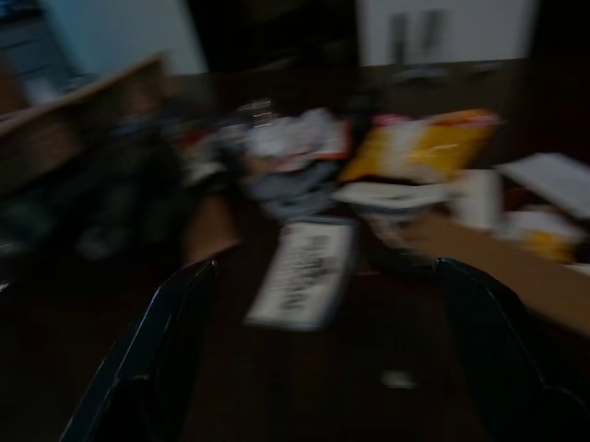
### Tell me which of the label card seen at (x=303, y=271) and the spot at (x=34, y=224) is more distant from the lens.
spot at (x=34, y=224)

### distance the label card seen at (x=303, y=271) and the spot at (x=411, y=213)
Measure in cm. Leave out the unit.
8.9

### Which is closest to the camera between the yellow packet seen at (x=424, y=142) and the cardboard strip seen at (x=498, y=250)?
cardboard strip

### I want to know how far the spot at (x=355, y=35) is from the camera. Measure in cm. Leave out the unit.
80.0

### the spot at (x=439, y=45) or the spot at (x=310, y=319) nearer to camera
spot at (x=310, y=319)

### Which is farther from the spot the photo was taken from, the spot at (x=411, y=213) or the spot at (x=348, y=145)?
spot at (x=348, y=145)

